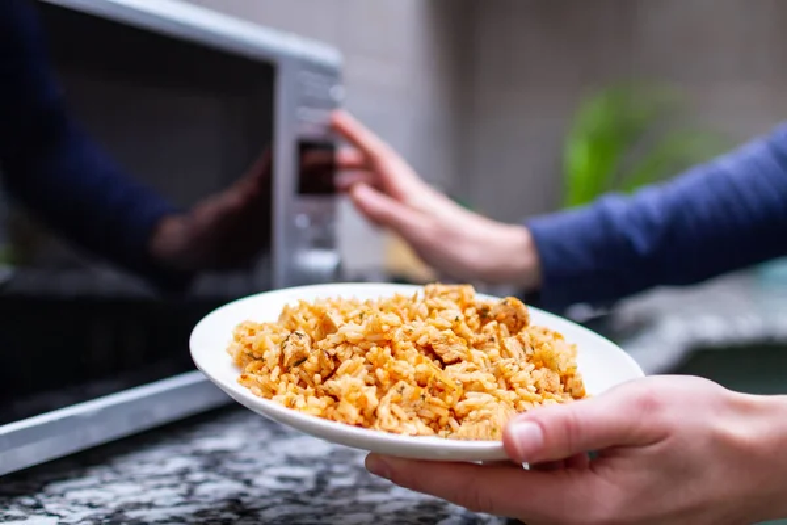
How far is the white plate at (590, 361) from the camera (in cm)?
56.0
